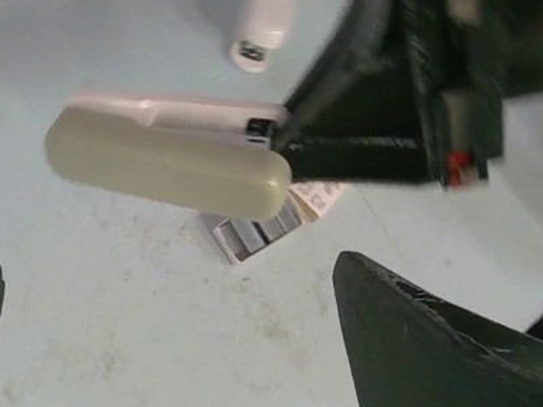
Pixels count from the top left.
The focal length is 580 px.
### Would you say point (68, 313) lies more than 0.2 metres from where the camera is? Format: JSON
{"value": true}

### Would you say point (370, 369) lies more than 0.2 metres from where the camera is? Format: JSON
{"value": false}

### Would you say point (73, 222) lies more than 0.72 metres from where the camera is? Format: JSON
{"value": false}

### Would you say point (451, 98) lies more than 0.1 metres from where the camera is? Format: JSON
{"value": true}

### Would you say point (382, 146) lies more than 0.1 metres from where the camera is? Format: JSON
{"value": true}

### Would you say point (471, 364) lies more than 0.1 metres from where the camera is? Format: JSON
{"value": false}

